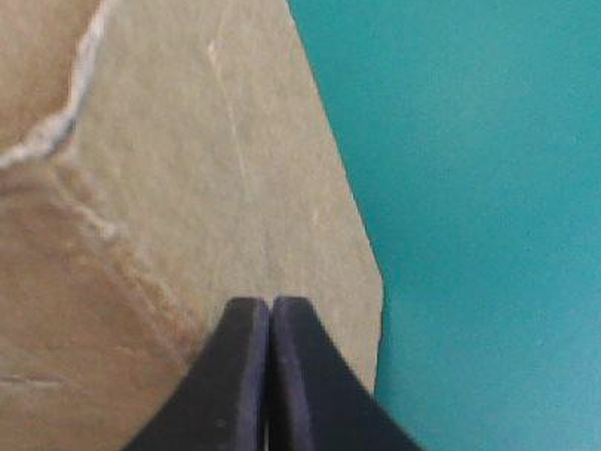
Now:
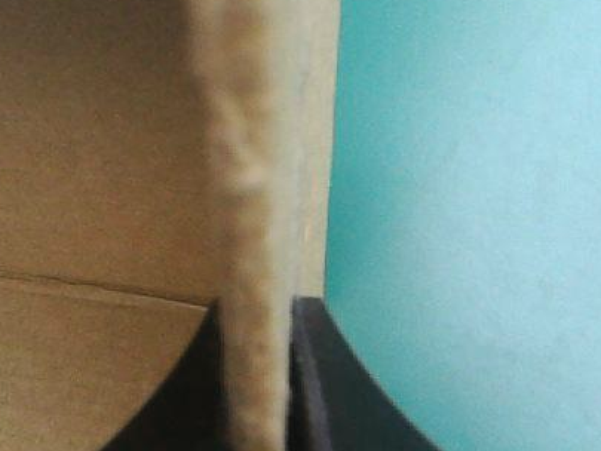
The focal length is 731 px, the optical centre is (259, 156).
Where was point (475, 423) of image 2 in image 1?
out of view
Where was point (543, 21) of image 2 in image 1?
out of view
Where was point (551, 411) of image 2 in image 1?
out of view
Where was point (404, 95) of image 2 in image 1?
[529, 261]
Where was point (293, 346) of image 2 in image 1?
on the gripper
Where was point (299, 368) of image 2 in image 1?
on the gripper
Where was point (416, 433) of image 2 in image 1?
on the gripper
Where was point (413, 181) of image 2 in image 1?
[517, 347]
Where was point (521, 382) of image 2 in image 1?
out of view
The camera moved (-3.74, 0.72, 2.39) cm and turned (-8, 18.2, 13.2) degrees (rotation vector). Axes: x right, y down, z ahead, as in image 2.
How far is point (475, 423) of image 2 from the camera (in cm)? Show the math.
In image 1: out of view, so can't triangulate
Estimated depth ≈ 21.3 cm
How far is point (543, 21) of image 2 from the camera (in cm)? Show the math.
In image 1: out of view, so can't triangulate
Estimated depth ≈ 24.1 cm
